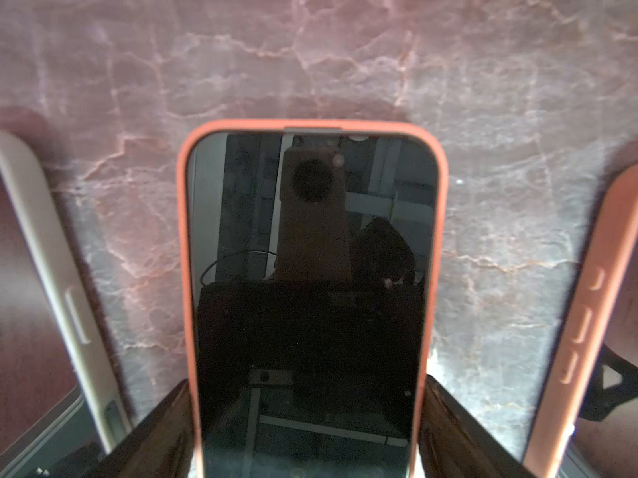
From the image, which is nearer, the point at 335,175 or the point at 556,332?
the point at 335,175

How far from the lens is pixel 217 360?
84 millimetres

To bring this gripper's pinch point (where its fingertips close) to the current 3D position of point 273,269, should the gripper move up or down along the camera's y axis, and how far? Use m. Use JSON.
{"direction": "up", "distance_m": 0.041}

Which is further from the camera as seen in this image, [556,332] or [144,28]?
[556,332]

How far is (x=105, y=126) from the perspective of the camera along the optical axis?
0.079 m

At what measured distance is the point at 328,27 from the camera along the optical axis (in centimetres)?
7.7

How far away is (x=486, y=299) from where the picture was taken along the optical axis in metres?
0.094

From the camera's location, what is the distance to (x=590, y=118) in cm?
8.5

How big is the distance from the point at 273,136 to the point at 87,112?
0.193 feet

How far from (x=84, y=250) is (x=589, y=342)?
0.164 m

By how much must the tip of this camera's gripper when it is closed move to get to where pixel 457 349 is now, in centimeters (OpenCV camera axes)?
(5.3, -1.4, 0.1)

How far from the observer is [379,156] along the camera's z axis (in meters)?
0.075

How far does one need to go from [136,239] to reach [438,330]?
0.346 ft

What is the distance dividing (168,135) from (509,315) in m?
0.125

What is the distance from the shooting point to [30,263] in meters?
0.081

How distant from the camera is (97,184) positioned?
0.268 feet

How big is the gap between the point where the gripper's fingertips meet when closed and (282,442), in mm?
17

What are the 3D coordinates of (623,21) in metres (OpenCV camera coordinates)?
(0.087, -0.059, 0.081)

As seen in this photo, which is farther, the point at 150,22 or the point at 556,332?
the point at 556,332

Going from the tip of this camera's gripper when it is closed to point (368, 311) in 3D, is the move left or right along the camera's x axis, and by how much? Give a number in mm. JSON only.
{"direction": "right", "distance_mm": 19}

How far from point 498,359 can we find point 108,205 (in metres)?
0.141

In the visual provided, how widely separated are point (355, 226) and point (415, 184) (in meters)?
0.020

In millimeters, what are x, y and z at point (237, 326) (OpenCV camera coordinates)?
(-26, 25, 82)

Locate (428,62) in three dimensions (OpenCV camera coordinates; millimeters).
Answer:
(32, -49, 80)

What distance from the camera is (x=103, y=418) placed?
0.282 feet
